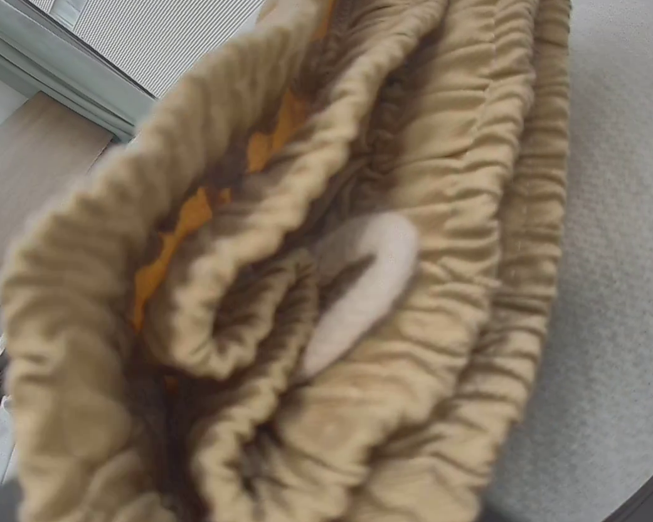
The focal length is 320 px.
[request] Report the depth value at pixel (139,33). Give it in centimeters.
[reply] 86.3 centimeters
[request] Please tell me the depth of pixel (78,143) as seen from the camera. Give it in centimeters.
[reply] 95.4 centimeters
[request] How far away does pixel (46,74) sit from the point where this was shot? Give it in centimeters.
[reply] 78.6 centimeters
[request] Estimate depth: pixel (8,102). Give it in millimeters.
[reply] 789 millimeters
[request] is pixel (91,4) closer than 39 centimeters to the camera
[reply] no
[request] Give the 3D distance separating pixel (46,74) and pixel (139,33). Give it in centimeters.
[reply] 41.1 centimeters
